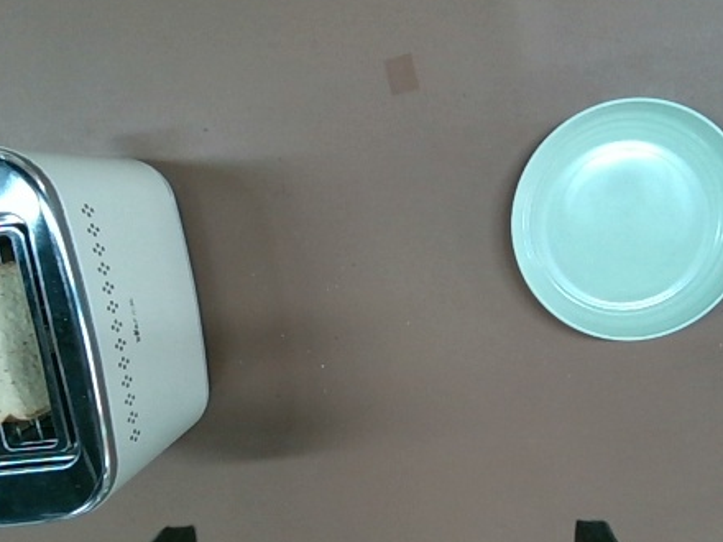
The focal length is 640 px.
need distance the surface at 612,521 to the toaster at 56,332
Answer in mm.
486

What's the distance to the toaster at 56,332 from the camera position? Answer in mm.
422

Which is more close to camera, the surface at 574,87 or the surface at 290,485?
surface at 574,87

